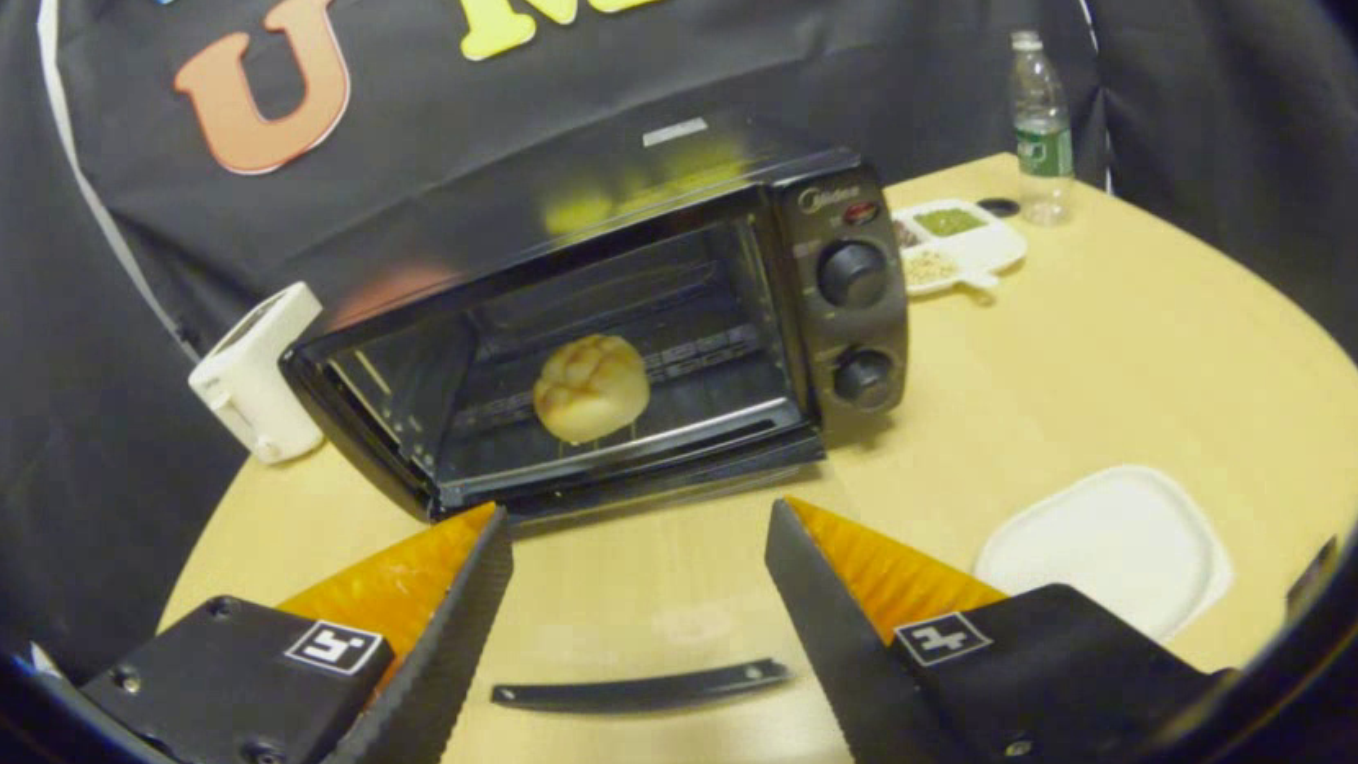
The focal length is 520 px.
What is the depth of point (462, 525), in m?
0.131
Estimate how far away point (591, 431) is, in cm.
35.3
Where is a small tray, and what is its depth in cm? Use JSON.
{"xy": [954, 241], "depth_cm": 43.8}
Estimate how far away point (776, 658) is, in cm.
20.0
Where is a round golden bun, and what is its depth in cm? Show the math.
Pixel: (593, 388)
Edges: (537, 413), (643, 365)
Span in the image = sqrt((643 - 537)**2 + (413 - 365)**2) = 116 px
Real span ~ 8.5 cm
Distance = focal length * real span / span in the image = 520 * 8.5 / 116 = 38.1 cm
